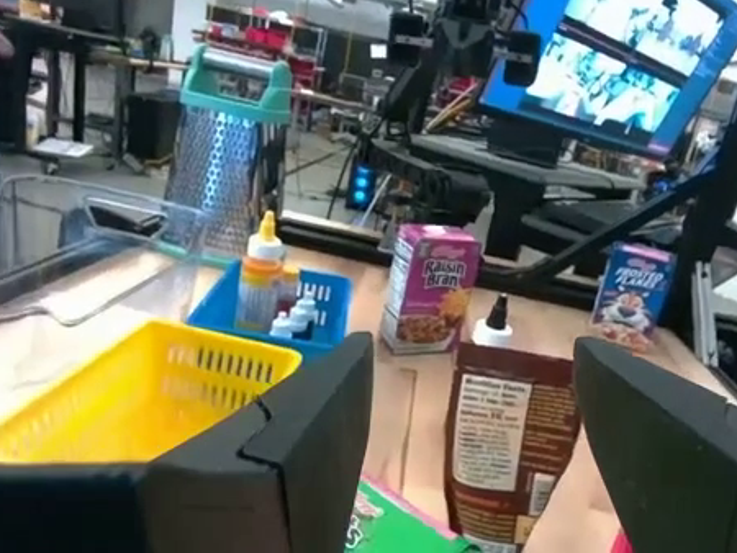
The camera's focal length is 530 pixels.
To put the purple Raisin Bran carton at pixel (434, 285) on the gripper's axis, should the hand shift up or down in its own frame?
Down

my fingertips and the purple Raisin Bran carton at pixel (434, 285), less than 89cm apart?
Yes

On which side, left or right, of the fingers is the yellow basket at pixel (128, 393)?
Left

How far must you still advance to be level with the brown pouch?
15.0cm

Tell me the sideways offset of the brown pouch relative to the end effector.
Right 2.8cm

